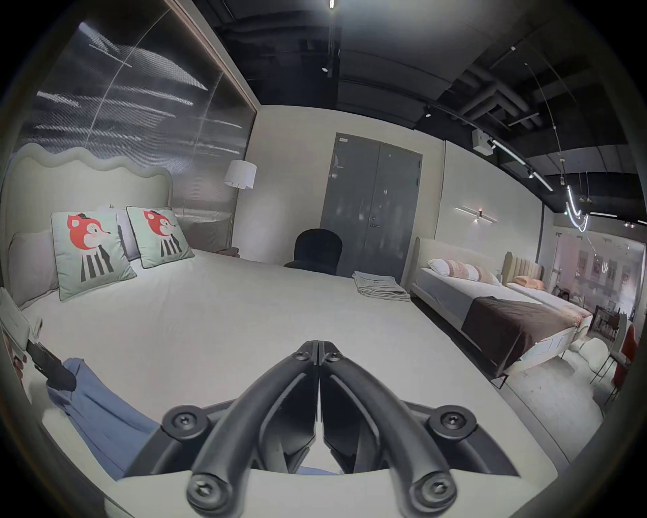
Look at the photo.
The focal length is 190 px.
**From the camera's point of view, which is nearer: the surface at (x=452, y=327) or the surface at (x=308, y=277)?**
surface at (x=308, y=277)

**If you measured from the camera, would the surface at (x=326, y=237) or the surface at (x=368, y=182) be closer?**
surface at (x=326, y=237)

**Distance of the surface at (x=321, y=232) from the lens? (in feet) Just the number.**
6.6

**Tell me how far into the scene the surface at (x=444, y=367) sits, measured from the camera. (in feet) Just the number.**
1.5

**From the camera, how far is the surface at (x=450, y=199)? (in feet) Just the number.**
8.7

